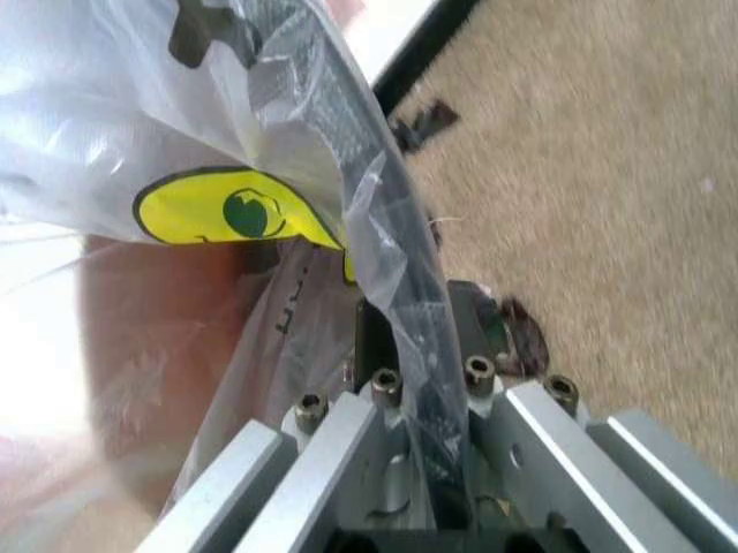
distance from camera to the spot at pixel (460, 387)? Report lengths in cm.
about 9.1 cm
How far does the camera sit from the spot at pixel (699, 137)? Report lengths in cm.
about 30.8 cm
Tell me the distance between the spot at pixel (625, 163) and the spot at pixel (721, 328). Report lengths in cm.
about 12.8 cm
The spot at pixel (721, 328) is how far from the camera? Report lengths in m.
about 0.286 m
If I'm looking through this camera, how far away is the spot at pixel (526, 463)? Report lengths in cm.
about 7.8 cm
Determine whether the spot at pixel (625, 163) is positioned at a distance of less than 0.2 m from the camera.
nope
